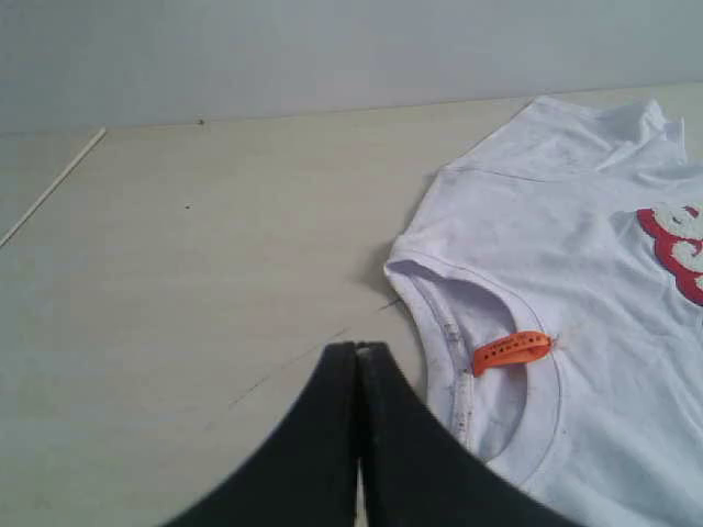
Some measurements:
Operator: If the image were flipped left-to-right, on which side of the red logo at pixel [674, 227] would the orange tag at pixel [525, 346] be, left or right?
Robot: Right
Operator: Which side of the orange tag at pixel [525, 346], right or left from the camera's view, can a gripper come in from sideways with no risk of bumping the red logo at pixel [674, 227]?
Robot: Left
